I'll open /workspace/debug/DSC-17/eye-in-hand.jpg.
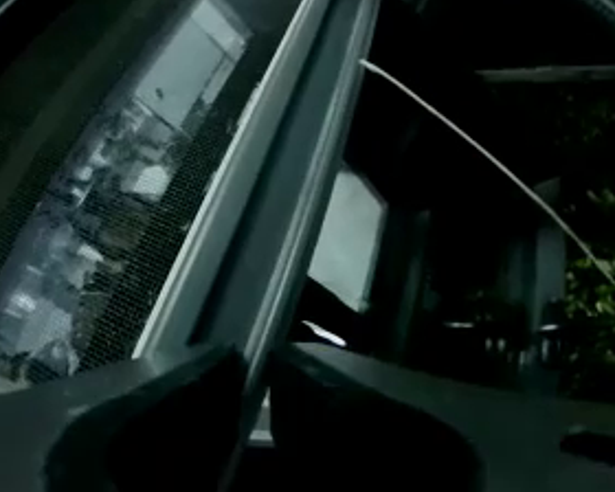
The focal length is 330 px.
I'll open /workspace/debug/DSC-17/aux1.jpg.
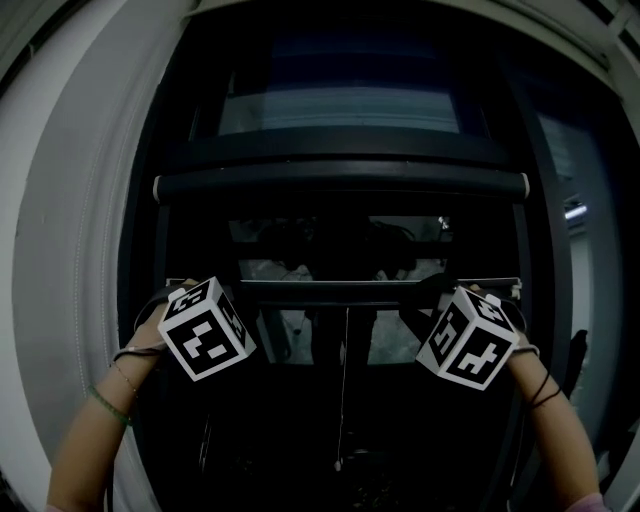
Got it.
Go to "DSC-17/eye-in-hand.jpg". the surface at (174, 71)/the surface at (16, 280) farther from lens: The surface at (174, 71)
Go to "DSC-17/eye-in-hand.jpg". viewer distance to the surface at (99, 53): 12.3 cm
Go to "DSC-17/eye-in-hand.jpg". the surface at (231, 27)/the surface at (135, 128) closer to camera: The surface at (135, 128)
